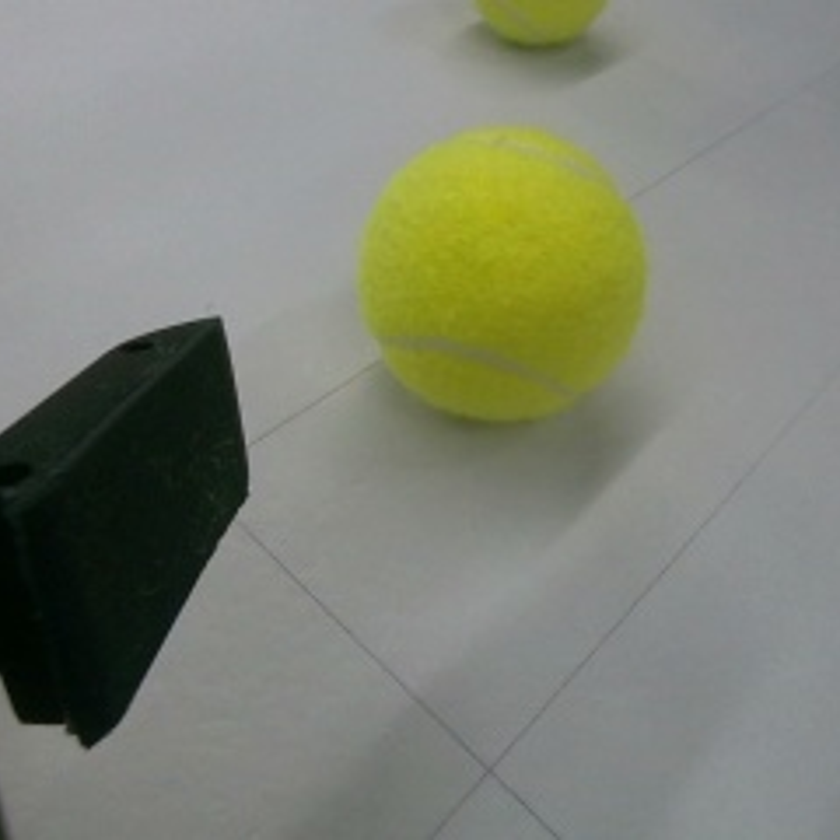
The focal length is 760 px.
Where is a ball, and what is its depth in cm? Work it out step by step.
Position in the image: (502, 271)
Edge pixels: (502, 127), (502, 421)
Apparent size = 421 - 127 = 294 px
Actual size ~ 6.2 cm
Depth = focal length * actual size / apparent size = 760 * 6.2 / 294 = 16.0 cm
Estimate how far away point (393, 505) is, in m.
0.169
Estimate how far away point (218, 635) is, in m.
0.145
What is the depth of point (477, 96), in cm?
30.3
